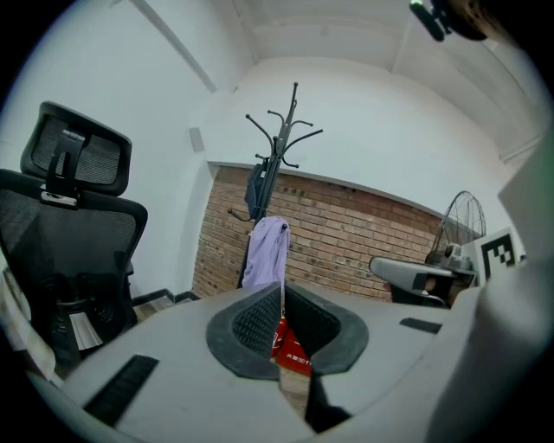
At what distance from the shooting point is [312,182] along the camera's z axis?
0.950 metres

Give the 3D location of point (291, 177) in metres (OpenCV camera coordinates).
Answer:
(0.097, -0.331, 0.992)

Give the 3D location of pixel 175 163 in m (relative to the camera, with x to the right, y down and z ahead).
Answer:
(-0.855, -0.464, 0.864)

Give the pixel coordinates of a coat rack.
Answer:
(280,142)

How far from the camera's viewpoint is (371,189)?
0.737 metres

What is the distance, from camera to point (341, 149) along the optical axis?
0.783 metres

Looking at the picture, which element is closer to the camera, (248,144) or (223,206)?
(248,144)

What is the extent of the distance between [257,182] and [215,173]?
827mm

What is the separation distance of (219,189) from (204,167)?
0.788ft

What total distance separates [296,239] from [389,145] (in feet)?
3.231

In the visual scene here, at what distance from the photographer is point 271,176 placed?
1.871ft

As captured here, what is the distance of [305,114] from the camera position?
2.828ft

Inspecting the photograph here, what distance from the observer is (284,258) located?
0.513 meters

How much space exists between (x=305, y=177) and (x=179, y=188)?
1.067 meters

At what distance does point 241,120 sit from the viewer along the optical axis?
98.9cm

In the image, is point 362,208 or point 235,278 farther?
point 235,278

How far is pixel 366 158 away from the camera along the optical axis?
2.424ft
